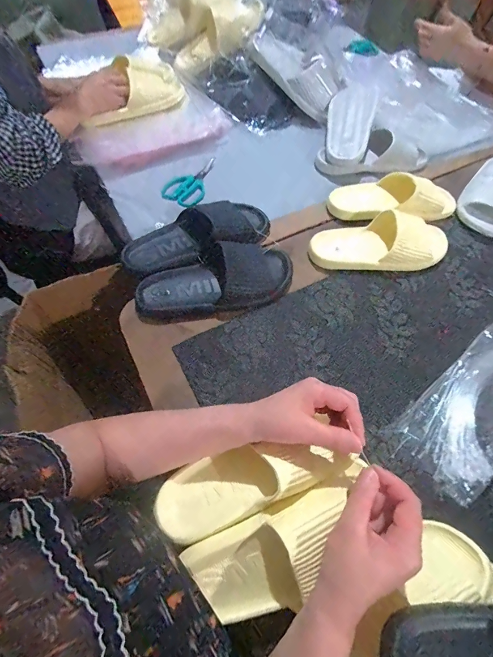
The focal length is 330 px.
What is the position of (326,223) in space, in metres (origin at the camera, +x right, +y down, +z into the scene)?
(0.166, -0.218, 0.694)

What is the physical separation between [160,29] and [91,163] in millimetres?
491

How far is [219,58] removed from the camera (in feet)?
2.707

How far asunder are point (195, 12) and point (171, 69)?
0.451ft

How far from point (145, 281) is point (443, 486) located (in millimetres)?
545

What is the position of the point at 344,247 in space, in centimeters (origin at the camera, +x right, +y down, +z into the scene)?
(18.8, -15.6, 64.2)

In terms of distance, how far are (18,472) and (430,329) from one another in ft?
1.945

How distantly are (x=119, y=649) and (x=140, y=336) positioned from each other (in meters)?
0.408

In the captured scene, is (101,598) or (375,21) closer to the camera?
(101,598)

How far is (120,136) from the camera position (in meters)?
0.746

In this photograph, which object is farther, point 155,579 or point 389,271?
point 389,271

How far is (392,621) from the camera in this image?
0.299 metres

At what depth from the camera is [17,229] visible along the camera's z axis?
2.488 feet

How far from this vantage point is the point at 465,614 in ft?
0.985

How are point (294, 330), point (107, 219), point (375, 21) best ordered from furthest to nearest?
point (375, 21) → point (107, 219) → point (294, 330)

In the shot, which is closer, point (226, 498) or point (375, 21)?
point (226, 498)

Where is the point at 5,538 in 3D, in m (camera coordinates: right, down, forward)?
(-0.144, 0.126, 0.201)

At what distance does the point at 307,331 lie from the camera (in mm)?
567

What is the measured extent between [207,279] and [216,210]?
0.421ft

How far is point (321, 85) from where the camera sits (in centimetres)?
80.3

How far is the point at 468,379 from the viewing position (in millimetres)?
515

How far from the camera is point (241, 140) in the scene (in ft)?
2.663

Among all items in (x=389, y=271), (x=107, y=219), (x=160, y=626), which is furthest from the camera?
(x=107, y=219)
